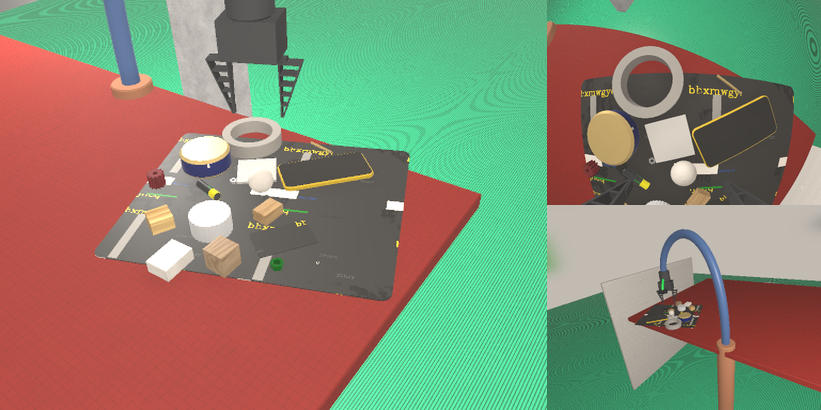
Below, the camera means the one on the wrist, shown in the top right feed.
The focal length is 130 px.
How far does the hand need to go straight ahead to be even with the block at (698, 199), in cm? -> 9.3 centimeters
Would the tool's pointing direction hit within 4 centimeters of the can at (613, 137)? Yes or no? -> no
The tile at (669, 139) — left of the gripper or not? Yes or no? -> yes
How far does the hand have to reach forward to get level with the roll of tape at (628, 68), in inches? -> 4.0 inches
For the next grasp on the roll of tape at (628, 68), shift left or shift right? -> left
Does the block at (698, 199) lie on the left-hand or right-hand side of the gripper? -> right
